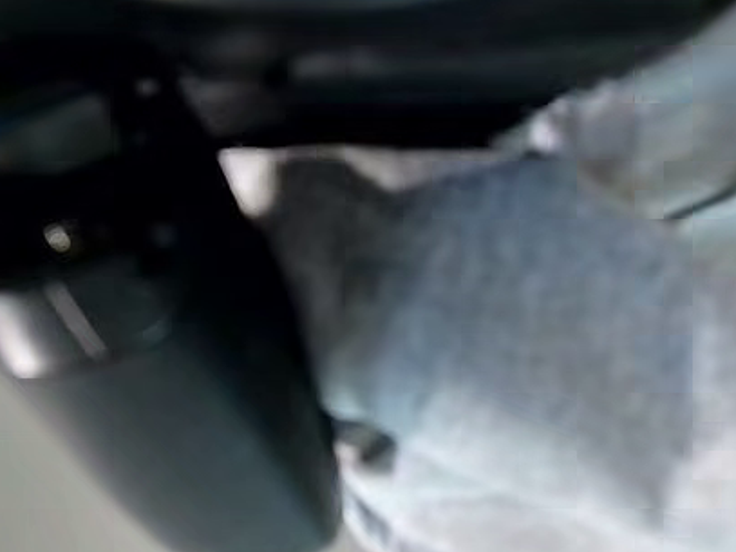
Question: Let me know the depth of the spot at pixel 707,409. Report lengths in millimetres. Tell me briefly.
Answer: The camera is separated from the spot at pixel 707,409 by 71 millimetres.

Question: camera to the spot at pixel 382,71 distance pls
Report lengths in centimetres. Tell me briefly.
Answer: Along the camera's viewing axis, the spot at pixel 382,71 is 6.3 centimetres out.

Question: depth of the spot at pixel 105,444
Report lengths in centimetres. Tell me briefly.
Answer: The spot at pixel 105,444 appears at a camera distance of 6.5 centimetres.

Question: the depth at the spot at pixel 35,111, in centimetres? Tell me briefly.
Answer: Seen from the camera, the spot at pixel 35,111 lies at a depth of 5.2 centimetres.

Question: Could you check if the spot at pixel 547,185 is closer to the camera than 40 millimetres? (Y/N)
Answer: N.

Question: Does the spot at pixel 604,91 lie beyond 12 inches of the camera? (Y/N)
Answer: N.

